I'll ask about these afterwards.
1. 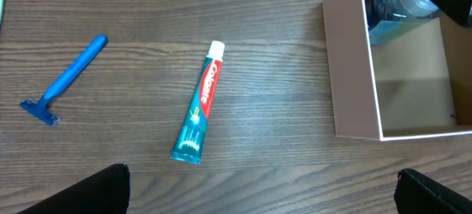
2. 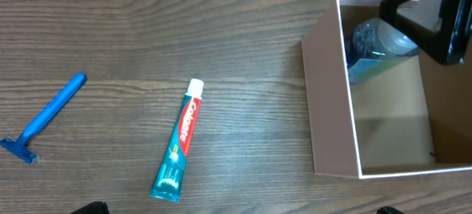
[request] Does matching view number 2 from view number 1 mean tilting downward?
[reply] No
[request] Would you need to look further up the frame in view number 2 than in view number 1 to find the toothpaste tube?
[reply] No
